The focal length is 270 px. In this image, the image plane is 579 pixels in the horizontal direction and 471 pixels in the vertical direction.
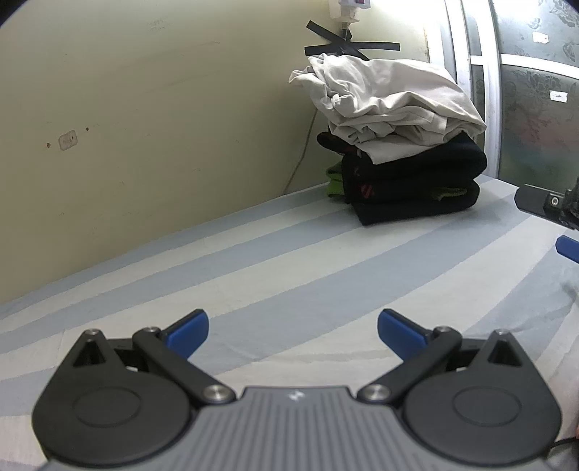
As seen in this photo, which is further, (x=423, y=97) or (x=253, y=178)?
(x=253, y=178)

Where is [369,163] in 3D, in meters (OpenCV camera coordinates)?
(0.092, -0.101, 0.313)

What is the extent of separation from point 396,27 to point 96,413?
2.261ft

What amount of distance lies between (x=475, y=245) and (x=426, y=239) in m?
0.058

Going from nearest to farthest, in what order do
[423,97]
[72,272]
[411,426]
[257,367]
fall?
[411,426] < [257,367] < [423,97] < [72,272]

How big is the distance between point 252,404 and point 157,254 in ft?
1.175

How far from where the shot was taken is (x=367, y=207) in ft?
1.056

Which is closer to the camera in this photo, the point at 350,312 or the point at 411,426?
the point at 411,426

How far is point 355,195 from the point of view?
339 millimetres

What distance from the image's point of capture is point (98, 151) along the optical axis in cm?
31.3

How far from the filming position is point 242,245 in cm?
33.4

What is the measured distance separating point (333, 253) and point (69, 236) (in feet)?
1.404

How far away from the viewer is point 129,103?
1.000ft

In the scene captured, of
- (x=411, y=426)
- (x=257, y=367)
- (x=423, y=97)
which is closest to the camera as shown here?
(x=411, y=426)

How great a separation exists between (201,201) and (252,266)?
0.658 ft

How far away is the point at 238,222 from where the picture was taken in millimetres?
407

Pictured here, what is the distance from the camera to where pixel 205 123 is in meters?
0.374

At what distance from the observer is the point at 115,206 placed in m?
0.361

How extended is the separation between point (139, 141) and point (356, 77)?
33.9cm

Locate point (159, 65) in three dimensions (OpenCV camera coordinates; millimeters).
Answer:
(-204, -271, 298)

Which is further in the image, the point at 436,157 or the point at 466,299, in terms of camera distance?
the point at 436,157

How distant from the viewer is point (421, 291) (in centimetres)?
20.7

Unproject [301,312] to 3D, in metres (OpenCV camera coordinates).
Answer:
(0.006, 0.055, 0.217)
